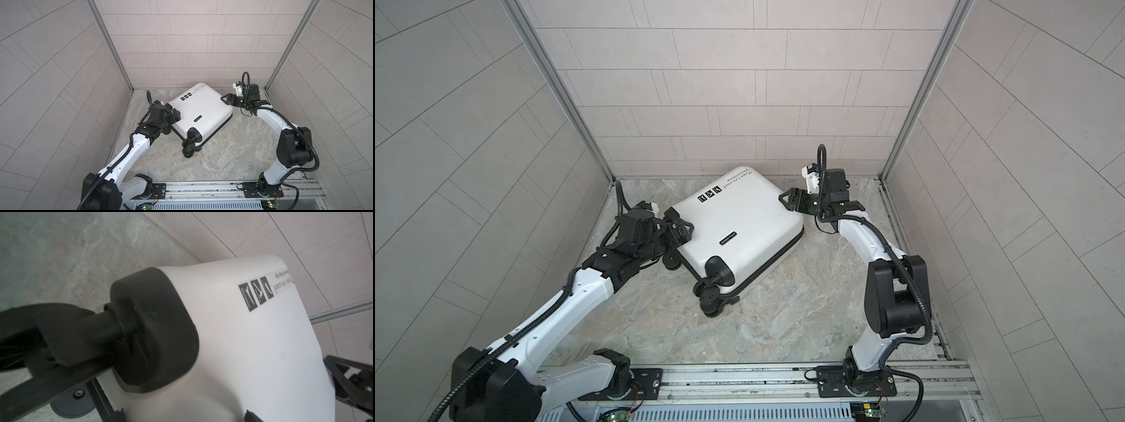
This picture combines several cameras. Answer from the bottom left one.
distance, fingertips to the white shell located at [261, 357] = 3 in
